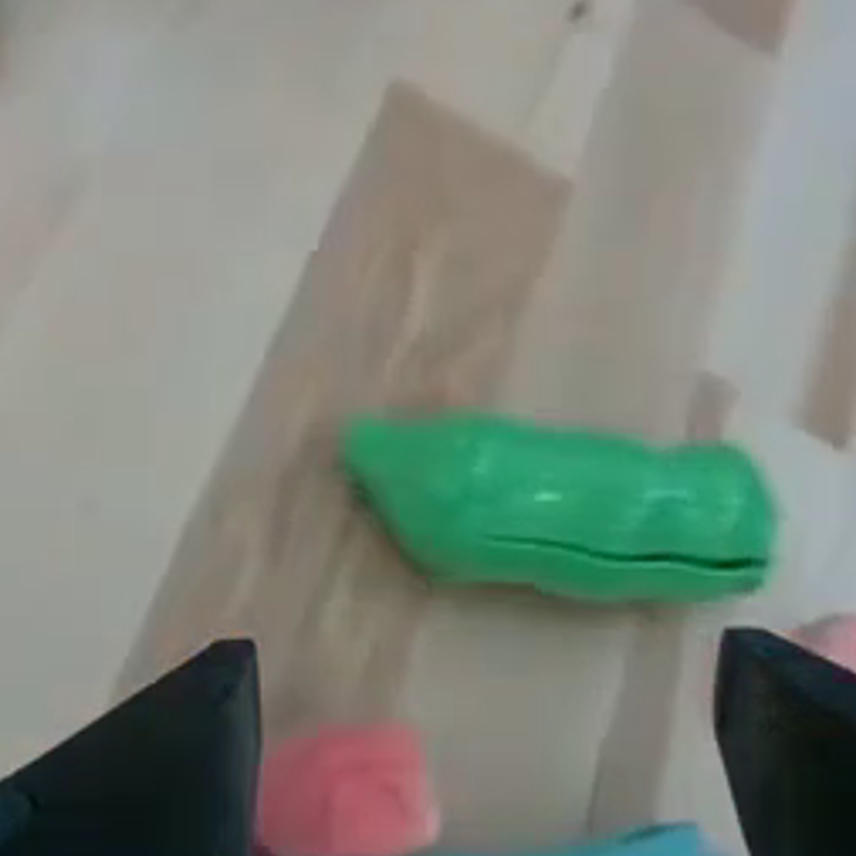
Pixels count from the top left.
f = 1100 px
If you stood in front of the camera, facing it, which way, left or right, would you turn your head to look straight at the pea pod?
Left.
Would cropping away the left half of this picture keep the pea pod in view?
Yes.
